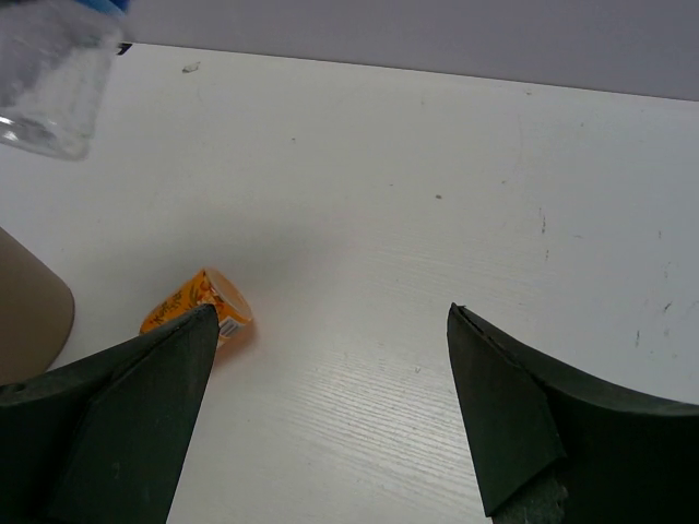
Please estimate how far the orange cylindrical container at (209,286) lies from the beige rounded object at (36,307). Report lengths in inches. Approximately 7 inches
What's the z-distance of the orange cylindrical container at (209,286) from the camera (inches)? Approximately 14 inches
